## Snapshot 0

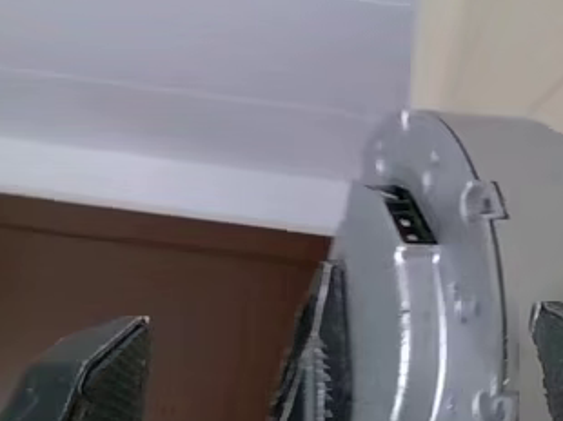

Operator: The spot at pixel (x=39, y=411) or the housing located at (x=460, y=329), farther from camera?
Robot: The housing located at (x=460, y=329).
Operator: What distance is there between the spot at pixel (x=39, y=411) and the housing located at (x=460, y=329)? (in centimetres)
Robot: 7.1 cm.
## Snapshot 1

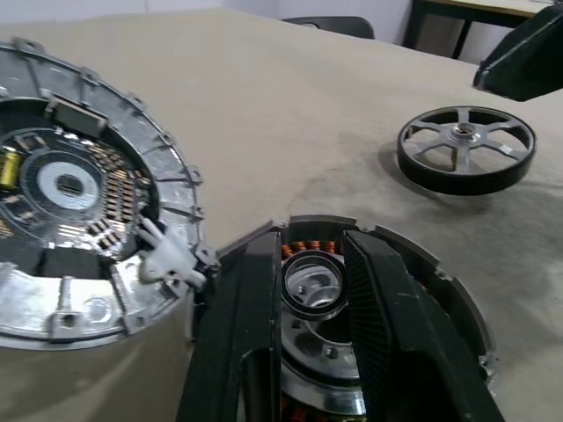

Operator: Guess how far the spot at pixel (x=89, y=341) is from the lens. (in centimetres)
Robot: 8.0 cm.
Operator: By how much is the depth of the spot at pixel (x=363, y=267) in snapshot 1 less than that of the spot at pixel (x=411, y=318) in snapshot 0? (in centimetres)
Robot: 4.3 cm.
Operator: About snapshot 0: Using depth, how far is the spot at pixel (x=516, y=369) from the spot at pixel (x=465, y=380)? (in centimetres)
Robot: 1.0 cm.
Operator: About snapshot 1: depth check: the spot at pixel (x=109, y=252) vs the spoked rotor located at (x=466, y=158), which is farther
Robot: The spoked rotor located at (x=466, y=158).
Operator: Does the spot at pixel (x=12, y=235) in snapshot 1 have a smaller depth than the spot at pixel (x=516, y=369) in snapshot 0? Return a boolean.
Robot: True
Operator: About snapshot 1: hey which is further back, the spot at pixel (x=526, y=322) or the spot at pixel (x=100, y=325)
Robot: The spot at pixel (x=526, y=322).
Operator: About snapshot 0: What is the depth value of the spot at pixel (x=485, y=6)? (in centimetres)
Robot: 52.1 cm.
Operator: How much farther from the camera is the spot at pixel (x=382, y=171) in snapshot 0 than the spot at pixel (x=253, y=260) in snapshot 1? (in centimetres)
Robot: 7.7 cm.
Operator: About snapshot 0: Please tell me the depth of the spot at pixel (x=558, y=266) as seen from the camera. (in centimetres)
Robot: 11.5 cm.
